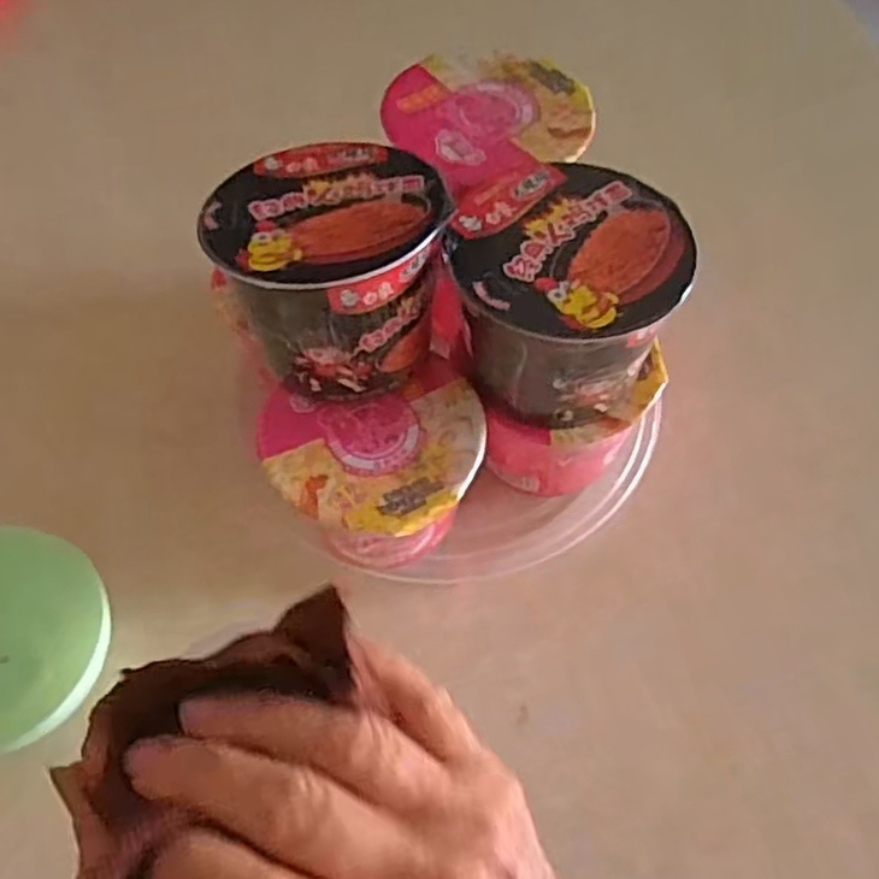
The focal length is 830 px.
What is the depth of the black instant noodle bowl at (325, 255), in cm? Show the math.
Edges: (325, 142), (325, 398)
Actual size ≈ 11.0 cm
Size in pixels = 398 - 142 = 256 px
Depth = focal length · actual size / size in pixels = 830 · 11.0 / 256 = 35.7 cm
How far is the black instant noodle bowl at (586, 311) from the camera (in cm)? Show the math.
Edges: (570, 163), (570, 427)
Actual size ≈ 11.5 cm
Size in pixels = 427 - 163 = 264 px
Depth = focal length · actual size / size in pixels = 830 · 11.5 / 264 = 36.2 cm
